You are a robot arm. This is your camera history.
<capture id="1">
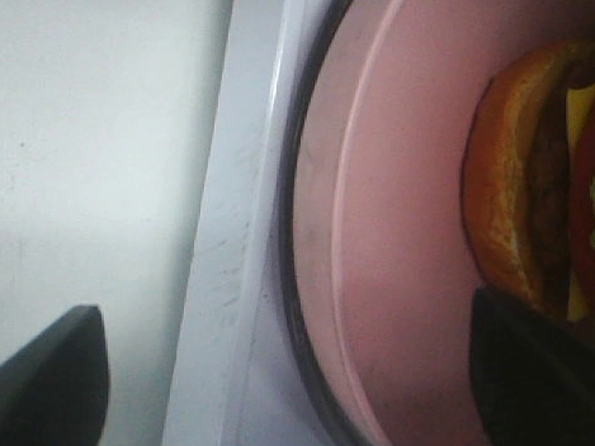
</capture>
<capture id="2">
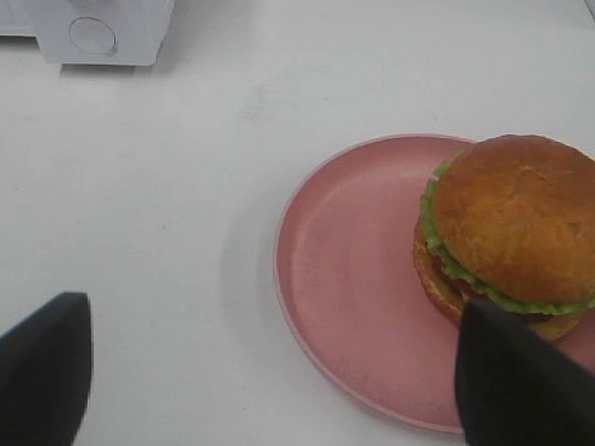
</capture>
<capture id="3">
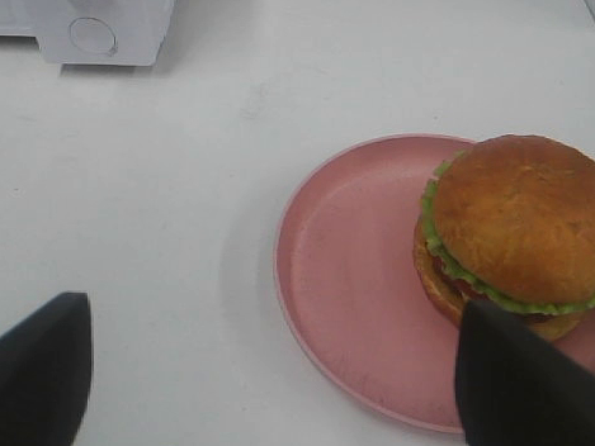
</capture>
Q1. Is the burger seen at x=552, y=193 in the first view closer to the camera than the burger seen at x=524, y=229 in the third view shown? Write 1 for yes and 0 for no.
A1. 1

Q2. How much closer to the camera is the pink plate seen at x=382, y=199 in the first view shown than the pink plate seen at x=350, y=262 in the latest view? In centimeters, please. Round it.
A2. 18 cm

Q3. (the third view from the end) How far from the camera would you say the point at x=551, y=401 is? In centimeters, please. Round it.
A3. 9 cm

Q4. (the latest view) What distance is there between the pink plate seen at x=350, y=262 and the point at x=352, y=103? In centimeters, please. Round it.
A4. 16 cm

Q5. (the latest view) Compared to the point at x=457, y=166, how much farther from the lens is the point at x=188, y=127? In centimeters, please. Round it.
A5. 13 cm

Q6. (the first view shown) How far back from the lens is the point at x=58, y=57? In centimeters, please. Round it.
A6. 18 cm

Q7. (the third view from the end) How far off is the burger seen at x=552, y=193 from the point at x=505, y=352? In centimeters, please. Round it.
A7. 15 cm

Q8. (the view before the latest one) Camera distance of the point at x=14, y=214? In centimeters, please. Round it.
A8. 44 cm

